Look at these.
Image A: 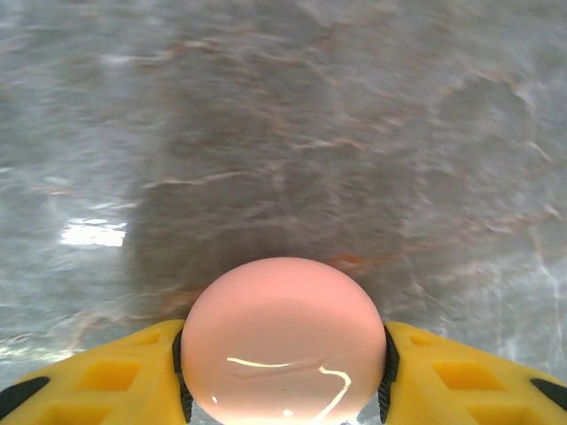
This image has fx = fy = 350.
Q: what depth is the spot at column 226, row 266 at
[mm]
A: The spot at column 226, row 266 sits 87 mm from the camera.
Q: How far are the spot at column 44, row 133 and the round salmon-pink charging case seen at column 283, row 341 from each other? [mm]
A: Measured in 3D, the distance from the spot at column 44, row 133 to the round salmon-pink charging case seen at column 283, row 341 is 66 mm.
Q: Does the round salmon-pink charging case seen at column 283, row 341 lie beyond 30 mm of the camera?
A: Yes
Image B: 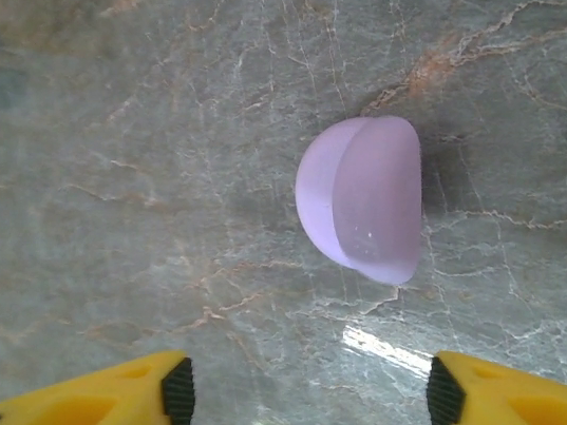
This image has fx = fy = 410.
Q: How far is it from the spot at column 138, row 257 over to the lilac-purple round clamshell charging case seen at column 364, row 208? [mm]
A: Straight-line distance, the spot at column 138, row 257 to the lilac-purple round clamshell charging case seen at column 364, row 208: 174 mm.
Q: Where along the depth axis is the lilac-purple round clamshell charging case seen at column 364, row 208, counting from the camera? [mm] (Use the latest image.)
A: The lilac-purple round clamshell charging case seen at column 364, row 208 lies at roughly 104 mm from the camera.
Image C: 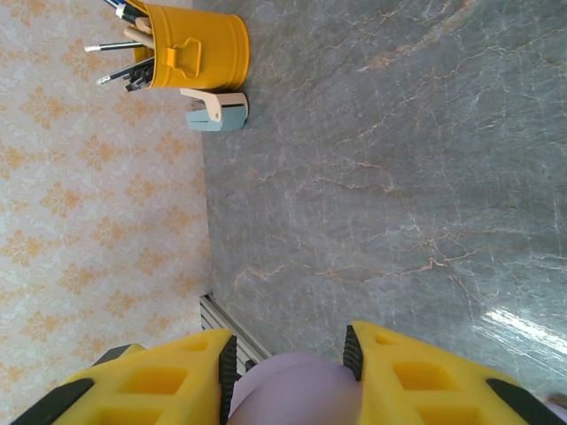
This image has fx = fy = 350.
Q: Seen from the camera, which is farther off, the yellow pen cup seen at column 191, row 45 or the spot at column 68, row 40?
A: Comparing the spot at column 68, row 40 and the yellow pen cup seen at column 191, row 45, the more distant object is the spot at column 68, row 40.
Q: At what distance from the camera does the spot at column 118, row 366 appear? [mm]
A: From the lens, the spot at column 118, row 366 is about 67 mm away.
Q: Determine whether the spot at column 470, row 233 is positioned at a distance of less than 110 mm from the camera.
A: No
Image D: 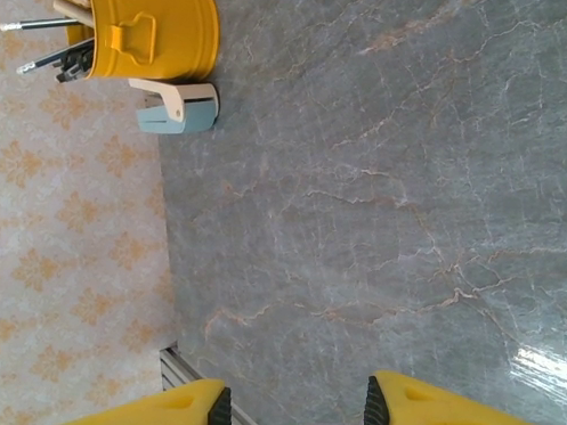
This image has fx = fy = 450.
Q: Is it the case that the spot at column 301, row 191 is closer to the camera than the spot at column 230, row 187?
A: Yes
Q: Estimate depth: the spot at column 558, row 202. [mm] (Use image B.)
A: The depth of the spot at column 558, row 202 is 109 mm.
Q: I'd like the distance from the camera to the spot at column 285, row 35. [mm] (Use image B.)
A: Seen from the camera, the spot at column 285, row 35 lies at a depth of 156 mm.
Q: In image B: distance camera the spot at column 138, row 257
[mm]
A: The distance from the camera to the spot at column 138, row 257 is 241 mm.
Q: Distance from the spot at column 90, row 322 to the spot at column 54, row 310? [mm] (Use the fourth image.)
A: The spot at column 54, row 310 and the spot at column 90, row 322 sit about 56 mm from each other.
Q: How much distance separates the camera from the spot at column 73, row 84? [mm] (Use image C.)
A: Along the camera's viewing axis, the spot at column 73, row 84 is 534 mm out.
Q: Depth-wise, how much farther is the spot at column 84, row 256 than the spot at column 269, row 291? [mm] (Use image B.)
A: From the viewpoint, the spot at column 84, row 256 is farther than the spot at column 269, row 291 by approximately 99 mm.
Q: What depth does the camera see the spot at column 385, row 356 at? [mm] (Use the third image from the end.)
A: The camera is separated from the spot at column 385, row 356 by 150 mm.
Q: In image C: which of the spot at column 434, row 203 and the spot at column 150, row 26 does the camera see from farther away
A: As for the spot at column 434, row 203 and the spot at column 150, row 26, the farther away is the spot at column 150, row 26.
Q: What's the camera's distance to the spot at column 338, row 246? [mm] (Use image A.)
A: Seen from the camera, the spot at column 338, row 246 lies at a depth of 87 mm.
